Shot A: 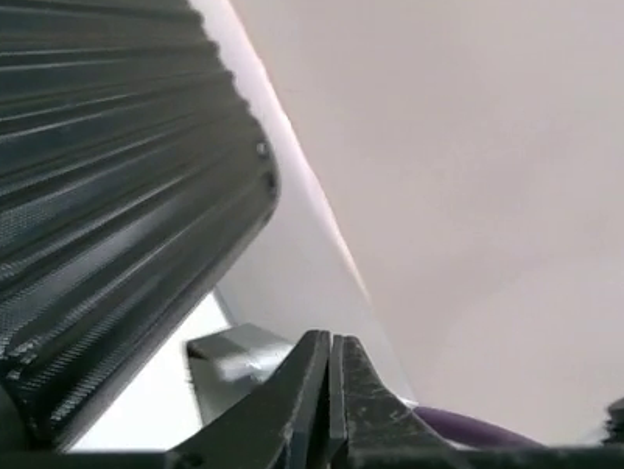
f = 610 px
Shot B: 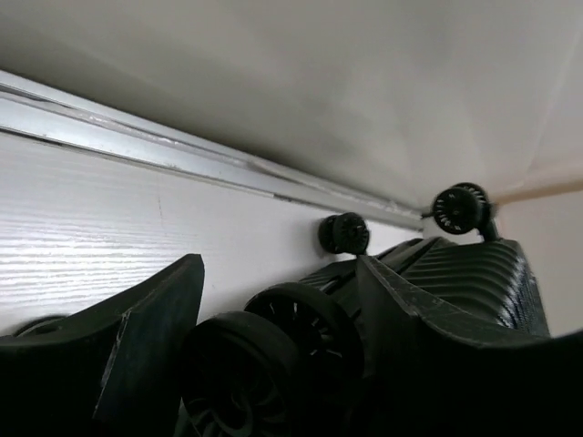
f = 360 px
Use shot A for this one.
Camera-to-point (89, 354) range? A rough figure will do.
~0.18 m

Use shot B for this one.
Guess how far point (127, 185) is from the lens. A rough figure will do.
~0.27 m

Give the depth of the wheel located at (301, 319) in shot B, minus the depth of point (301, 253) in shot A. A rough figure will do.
-0.67 m

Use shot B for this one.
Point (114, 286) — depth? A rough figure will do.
~0.24 m

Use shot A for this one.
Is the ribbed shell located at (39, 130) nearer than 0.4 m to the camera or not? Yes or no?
yes

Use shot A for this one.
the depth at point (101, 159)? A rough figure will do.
~0.23 m

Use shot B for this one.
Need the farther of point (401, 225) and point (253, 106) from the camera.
point (401, 225)

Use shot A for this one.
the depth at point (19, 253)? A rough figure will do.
~0.17 m

